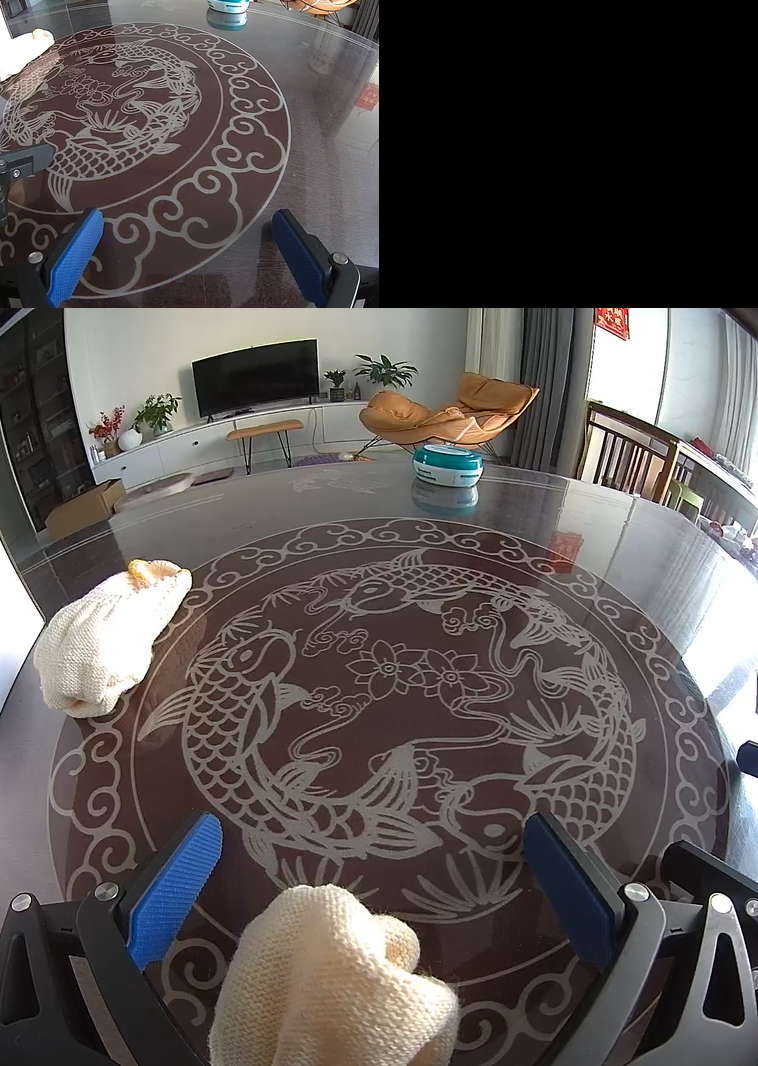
Question: Distance of the cuffed glove at x=19, y=54 from the lens in metres?
Answer: About 0.218 meters.

Question: Distance of the point at x=221, y=160 from the lens in metres?
Answer: About 0.151 meters.

Question: Distance of the point at x=247, y=245 from the lens in metres?
Answer: About 0.117 meters.

Question: Distance of the point at x=322, y=274 from the lens in metres?
Answer: About 0.062 meters.

Question: Distance of the point at x=202, y=123 from the lens in metres?
Answer: About 0.171 meters.

